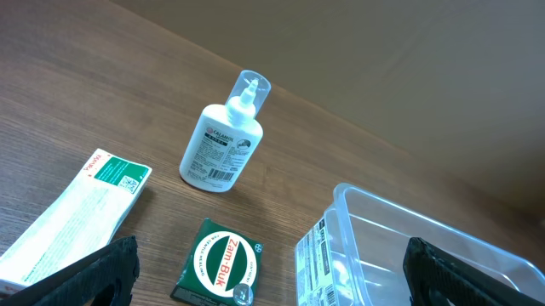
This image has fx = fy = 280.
1. Tearing strips off a print of this image starting at its bottom, which of the small white bottle at pixel (x=227, y=134) or the green packet at pixel (x=224, y=258) is torn away first?
the green packet
2. Sweeping upward from the bottom border of the picture, would the small white bottle at pixel (x=227, y=134) be reached before the green packet at pixel (x=224, y=258)?
no
